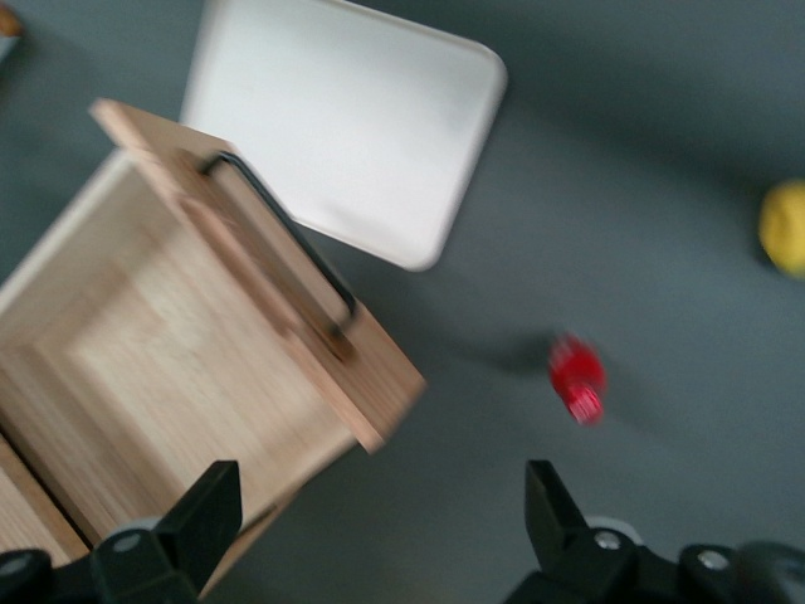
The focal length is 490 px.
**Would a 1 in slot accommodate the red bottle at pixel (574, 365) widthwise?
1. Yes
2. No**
2. No

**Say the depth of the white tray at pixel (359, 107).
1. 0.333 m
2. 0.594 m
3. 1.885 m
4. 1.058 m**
2. 0.594 m

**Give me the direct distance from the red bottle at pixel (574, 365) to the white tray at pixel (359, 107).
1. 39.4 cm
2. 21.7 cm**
1. 39.4 cm

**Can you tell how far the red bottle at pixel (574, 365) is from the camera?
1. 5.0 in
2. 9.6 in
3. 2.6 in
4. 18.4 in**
4. 18.4 in

